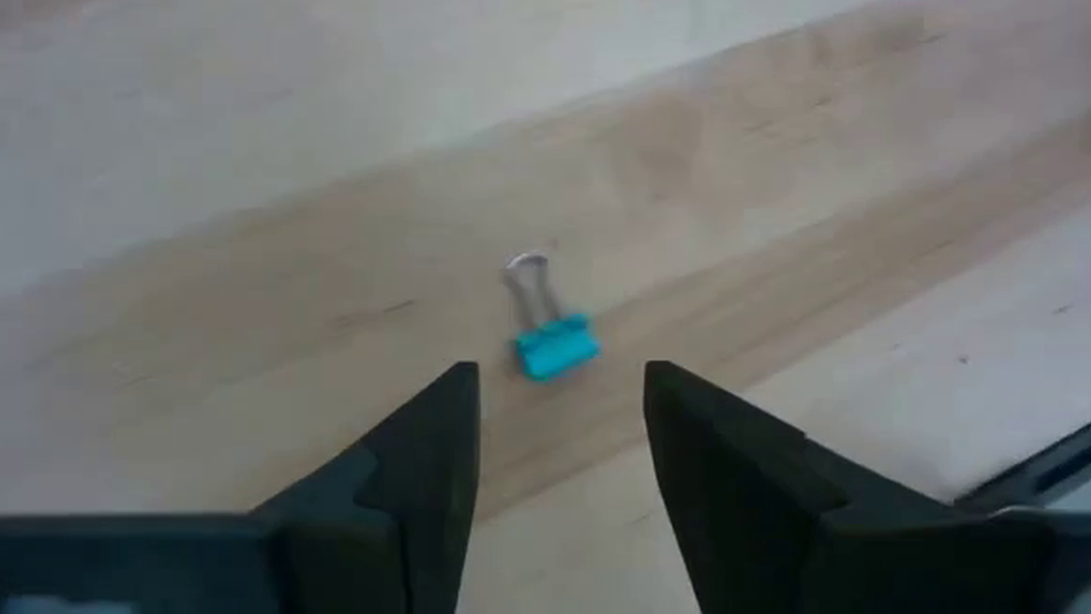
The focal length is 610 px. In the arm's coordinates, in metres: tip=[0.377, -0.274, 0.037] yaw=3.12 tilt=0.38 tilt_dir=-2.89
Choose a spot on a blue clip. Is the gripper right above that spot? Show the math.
Blue clip: pixel (556, 340)
Spot straight below the gripper: (531, 358)
Offset right in the picture ≈ 0.006 m
Offset up in the picture ≈ 0.003 m
Picture right, in the arm's axes = (cos(yaw), sin(yaw)) = (cos(3.12), sin(3.12)) = (-1.000, 0.022)
Picture up, in the arm's axes = (-sin(yaw), cos(yaw)) = (-0.022, -1.000)
Move = offset right * picture right + offset up * picture up = 0.006 * (-1.000, 0.022) + 0.003 * (-0.022, -1.000) = (-0.006, -0.003) m
Goal = tip + move = (0.377, -0.274) + (-0.006, -0.003) = (0.371, -0.277) m
Distance to move = sqrt((-0.006)^2 + (-0.003)^2) = 0.007 m
Lined up (within 0.02 m)? 0.007 < 0.02, so yes
